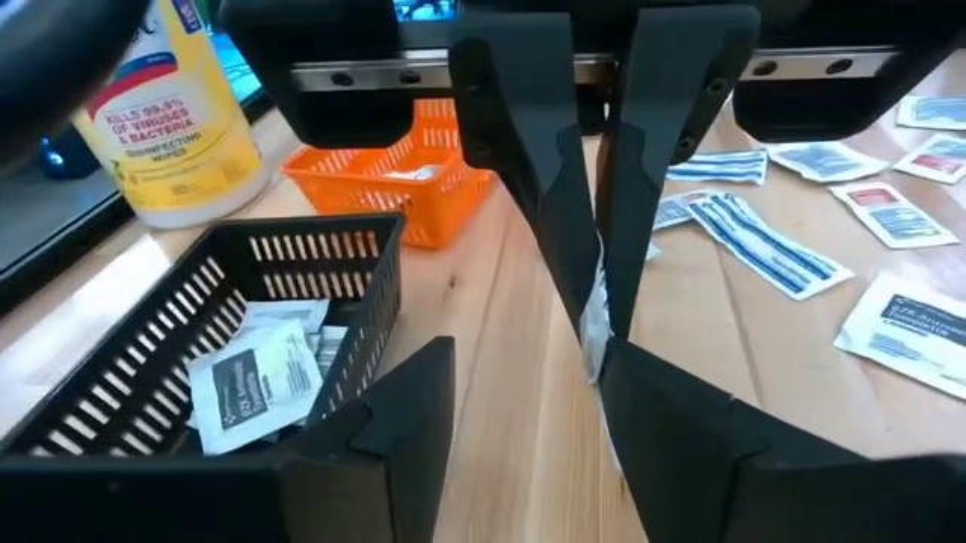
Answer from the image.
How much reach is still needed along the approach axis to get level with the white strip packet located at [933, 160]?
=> 21.9cm
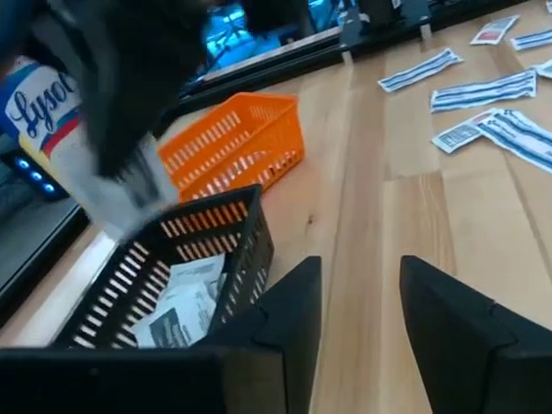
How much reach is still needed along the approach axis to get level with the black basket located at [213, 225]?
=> 15.7cm
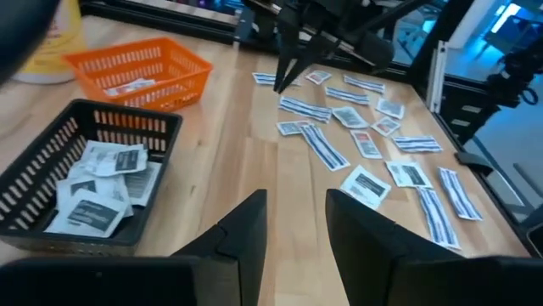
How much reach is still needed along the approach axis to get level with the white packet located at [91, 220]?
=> 10.9cm
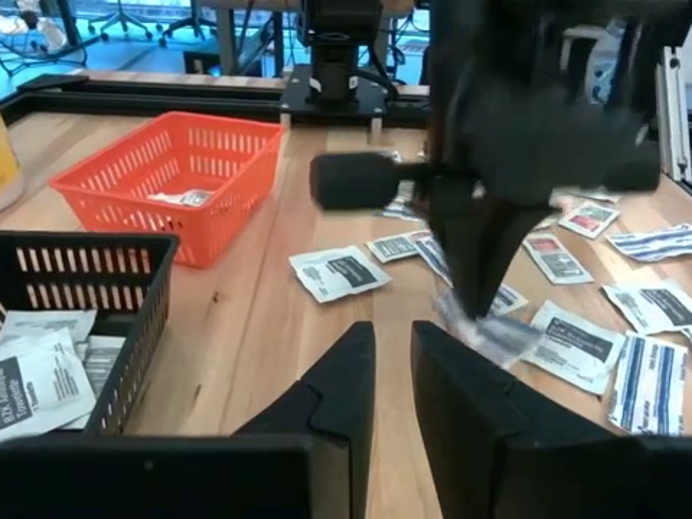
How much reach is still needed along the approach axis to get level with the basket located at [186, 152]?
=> 34.0cm
